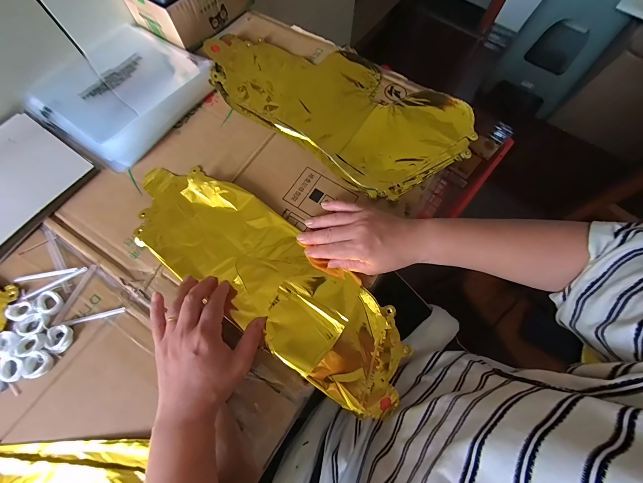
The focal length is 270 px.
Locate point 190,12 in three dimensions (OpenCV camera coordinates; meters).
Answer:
(-0.216, -0.378, 0.450)

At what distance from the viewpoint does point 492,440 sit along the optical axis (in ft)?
0.685

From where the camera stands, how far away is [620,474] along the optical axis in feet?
0.501

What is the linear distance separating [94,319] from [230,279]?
168mm

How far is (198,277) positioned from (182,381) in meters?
0.128

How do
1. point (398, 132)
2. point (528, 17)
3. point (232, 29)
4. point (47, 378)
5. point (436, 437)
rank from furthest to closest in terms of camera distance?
point (528, 17) → point (232, 29) → point (398, 132) → point (47, 378) → point (436, 437)

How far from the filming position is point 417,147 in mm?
429

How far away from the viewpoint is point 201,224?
1.217 feet

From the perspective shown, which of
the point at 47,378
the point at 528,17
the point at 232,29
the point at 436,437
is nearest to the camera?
the point at 436,437

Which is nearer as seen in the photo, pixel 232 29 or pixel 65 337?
pixel 65 337

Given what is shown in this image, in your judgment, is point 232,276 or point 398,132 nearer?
point 232,276

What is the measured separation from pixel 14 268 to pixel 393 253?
492mm

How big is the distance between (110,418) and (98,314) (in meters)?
0.120

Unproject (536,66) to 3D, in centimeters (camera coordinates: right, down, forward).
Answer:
(117.8, -95.5, 148.6)

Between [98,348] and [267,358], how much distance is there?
20.2 centimetres

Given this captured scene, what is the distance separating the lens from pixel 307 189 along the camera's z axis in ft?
1.312

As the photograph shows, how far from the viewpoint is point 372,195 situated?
399mm

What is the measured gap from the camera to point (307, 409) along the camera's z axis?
494 millimetres

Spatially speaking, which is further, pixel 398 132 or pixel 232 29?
pixel 232 29

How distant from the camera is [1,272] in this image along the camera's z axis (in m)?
0.358

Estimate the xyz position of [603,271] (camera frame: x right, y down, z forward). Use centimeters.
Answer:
(27.5, 2.9, 26.5)

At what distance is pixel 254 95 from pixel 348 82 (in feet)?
0.525

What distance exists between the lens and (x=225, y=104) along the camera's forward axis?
0.447 m
